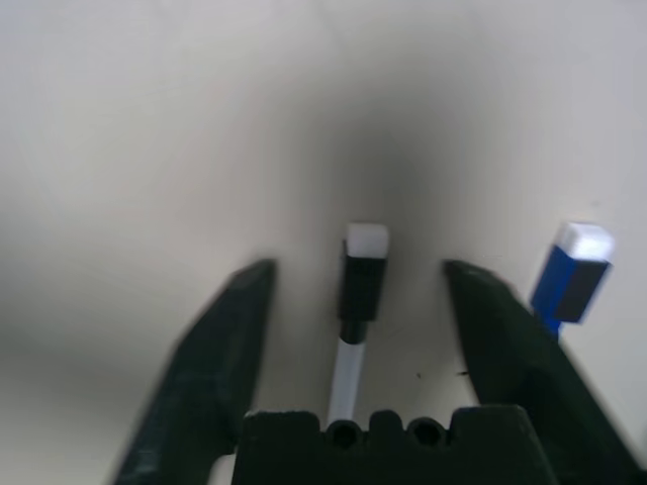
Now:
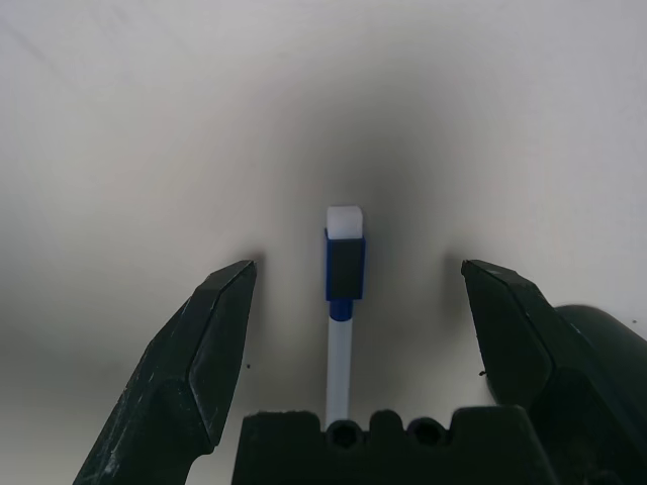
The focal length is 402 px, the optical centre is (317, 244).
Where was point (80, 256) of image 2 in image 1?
[282, 236]
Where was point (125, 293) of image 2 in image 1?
[315, 281]
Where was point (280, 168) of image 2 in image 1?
[525, 168]
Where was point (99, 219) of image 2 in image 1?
[316, 199]
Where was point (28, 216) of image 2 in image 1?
[244, 187]
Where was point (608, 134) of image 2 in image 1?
out of view
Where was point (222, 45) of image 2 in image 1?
[515, 25]
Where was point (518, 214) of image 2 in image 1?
out of view
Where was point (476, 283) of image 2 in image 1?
on the gripper
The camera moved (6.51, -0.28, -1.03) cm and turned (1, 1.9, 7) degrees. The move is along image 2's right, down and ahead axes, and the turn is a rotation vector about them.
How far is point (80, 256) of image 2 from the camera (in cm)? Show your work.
Match in image 1: (282, 236)
Lens distortion: small
Corrected for the turn = (282, 236) rotated by (-1, -1.9, -7) degrees = (268, 248)
Disparity in x = 268 - 80 = 188 px
Pixels from centre = 268 - 317 = -49 px
Depth = (focal length * move right - pixels from centre * move ahead) / disparity = (402 * 6.51 - (-49) * (-1.03)) / 188 = (2617.02 - 50.47) / 188 = 2566.55 / 188 = 13.7 cm
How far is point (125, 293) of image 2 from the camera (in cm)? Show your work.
Match in image 1: (315, 281)
Lens distortion: small
Corrected for the turn = (315, 281) rotated by (-1, -1.9, -7) degrees = (307, 289)
Disparity in x = 307 - 125 = 182 px
Pixels from centre = 307 - 317 = -10 px
Depth = (focal length * move right - pixels from centre * move ahead) / disparity = (402 * 6.51 - (-10) * (-1.03)) / 182 = (2617.02 - 10.3) / 182 = 2606.72 / 182 = 14.3 cm
